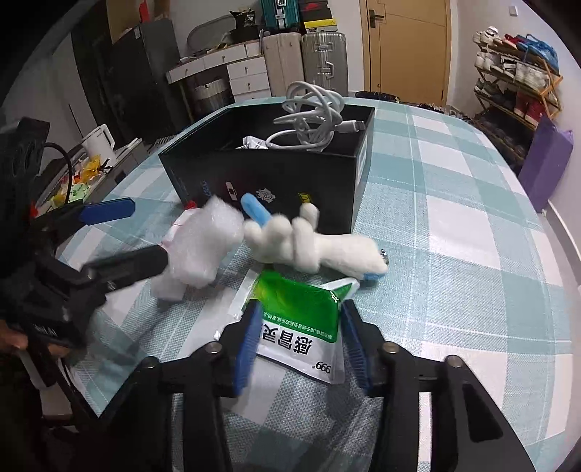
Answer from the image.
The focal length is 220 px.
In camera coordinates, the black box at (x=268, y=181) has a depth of 15.4cm.
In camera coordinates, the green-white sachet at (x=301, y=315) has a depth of 12.5cm.
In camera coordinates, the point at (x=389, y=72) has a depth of 162.8cm.
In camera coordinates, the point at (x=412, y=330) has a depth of 12.7cm.
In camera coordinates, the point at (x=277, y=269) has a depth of 16.4cm.
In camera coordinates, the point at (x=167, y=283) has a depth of 13.2cm.
